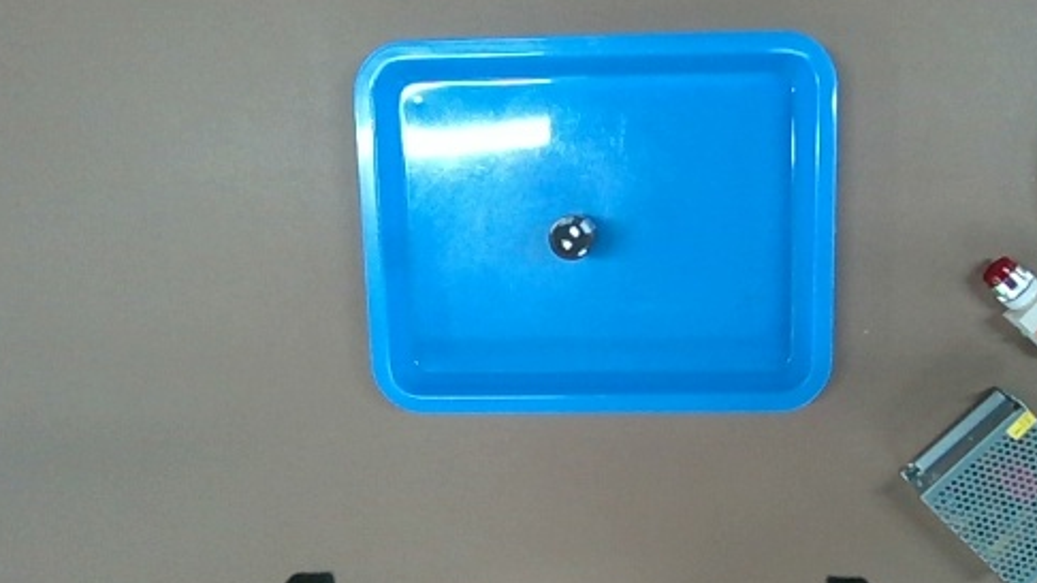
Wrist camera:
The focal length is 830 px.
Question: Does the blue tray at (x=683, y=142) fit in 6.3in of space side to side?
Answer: nope

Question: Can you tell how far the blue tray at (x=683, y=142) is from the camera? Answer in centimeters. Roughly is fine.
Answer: 60cm

